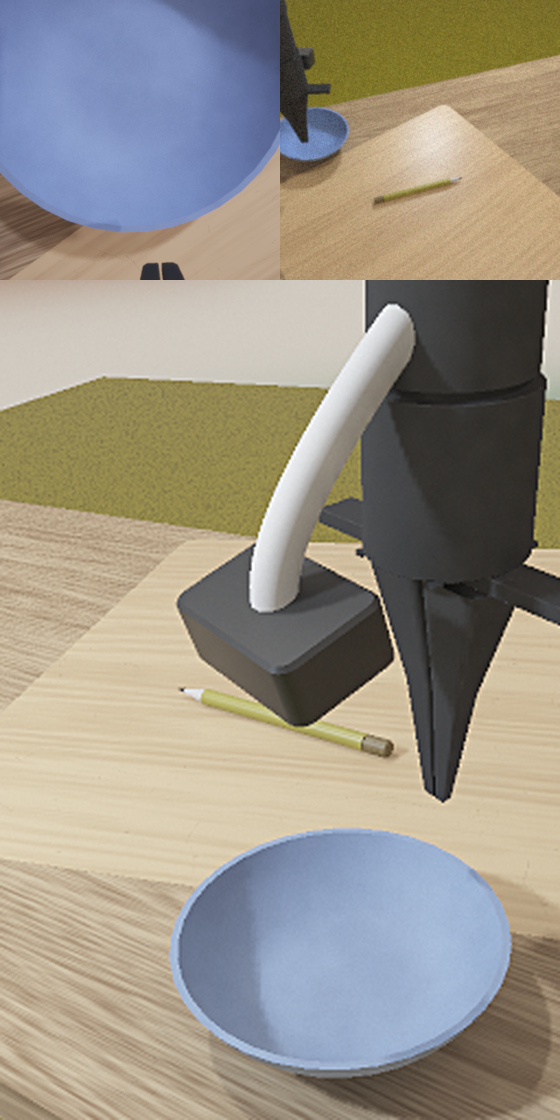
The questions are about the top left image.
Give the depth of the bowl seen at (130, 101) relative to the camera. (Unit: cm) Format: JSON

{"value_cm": 14.9}

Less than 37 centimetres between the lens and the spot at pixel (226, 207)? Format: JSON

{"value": true}

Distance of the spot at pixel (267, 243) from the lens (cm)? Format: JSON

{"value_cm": 18.2}

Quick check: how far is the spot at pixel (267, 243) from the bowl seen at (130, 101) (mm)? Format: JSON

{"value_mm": 111}

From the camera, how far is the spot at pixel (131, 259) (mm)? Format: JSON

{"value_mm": 178}

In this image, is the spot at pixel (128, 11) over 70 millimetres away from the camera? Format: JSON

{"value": true}

